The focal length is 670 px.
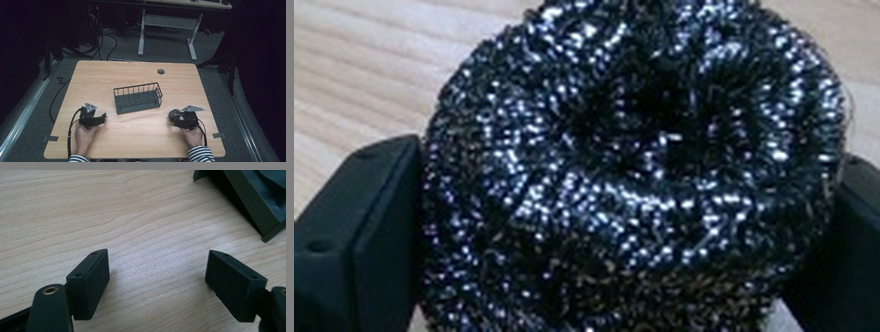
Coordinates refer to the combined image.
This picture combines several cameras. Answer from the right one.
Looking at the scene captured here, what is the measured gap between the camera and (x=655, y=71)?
81 millimetres

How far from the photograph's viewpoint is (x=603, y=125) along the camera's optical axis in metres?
0.080

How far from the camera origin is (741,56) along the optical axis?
0.264ft

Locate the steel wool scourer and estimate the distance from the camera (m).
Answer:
(631, 196), 0.070 m

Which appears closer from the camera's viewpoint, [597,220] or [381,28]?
[597,220]

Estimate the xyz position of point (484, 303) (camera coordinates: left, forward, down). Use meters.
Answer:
(0.012, 0.076, 0.016)

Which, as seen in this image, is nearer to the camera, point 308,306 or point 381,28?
point 308,306

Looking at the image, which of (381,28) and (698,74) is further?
(381,28)

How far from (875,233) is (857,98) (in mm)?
72

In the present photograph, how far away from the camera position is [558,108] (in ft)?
0.259

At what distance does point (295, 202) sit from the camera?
0.135 meters

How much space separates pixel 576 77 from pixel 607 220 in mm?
20

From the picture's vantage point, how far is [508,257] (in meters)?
0.072

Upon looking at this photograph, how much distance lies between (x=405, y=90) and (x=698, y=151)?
0.088 metres

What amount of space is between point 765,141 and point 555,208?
0.025 metres

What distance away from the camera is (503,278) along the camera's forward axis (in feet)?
0.242

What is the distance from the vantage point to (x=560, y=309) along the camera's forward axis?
0.236 ft

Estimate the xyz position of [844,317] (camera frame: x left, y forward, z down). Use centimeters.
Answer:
(-3.2, 8.3, 1.9)
